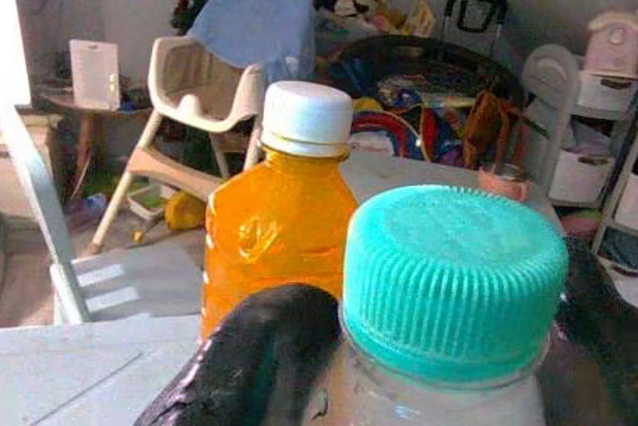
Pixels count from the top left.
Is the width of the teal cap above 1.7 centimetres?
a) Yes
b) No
a)
